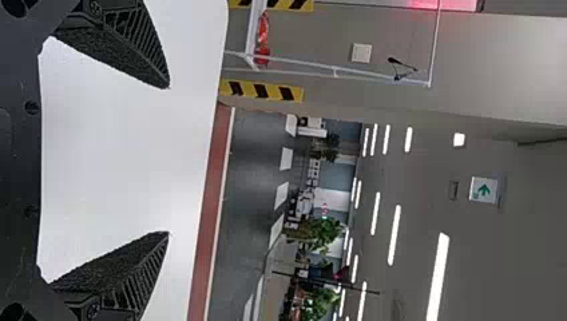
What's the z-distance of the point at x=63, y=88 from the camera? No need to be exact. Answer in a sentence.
The camera sees the point at x=63, y=88 at a depth of 25 centimetres.

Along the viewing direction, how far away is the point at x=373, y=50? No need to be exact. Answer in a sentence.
The distance between the lens and the point at x=373, y=50 is 195 centimetres.

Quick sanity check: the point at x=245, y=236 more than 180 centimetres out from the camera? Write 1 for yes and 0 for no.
1

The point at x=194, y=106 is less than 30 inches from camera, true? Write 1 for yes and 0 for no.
1

